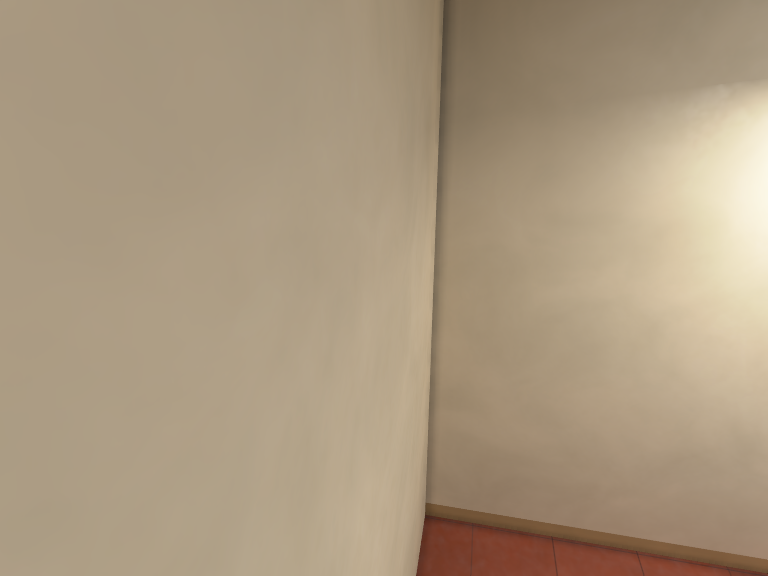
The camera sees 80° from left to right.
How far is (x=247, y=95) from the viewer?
260 millimetres

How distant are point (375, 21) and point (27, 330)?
0.51 m

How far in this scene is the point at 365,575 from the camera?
0.73 meters

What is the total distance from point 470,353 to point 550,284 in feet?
1.23

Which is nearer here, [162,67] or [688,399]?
[162,67]

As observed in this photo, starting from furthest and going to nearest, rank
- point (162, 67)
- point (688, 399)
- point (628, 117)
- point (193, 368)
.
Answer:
1. point (688, 399)
2. point (628, 117)
3. point (193, 368)
4. point (162, 67)

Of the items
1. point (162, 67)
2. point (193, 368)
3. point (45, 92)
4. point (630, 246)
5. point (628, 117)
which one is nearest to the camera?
point (45, 92)

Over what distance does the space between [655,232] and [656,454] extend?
2.799ft

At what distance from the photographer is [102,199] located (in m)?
0.17

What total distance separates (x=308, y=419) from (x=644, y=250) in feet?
4.29

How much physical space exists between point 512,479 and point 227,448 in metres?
1.82

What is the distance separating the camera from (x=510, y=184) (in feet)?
4.50

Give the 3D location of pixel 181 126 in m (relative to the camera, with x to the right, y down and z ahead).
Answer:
(-0.091, -0.073, 0.205)

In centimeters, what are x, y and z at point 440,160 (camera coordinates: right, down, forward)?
(17.2, -38.8, 138.4)

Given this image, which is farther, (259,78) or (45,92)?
(259,78)

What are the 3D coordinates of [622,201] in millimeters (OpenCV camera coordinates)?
(695, -252, 1326)

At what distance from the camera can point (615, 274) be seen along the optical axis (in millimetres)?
1418

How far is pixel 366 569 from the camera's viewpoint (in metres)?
0.73

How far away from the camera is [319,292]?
1.336ft

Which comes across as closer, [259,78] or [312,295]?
[259,78]

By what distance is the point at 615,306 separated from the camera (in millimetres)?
1460

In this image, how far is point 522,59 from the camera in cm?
123.0

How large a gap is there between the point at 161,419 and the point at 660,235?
1.48m
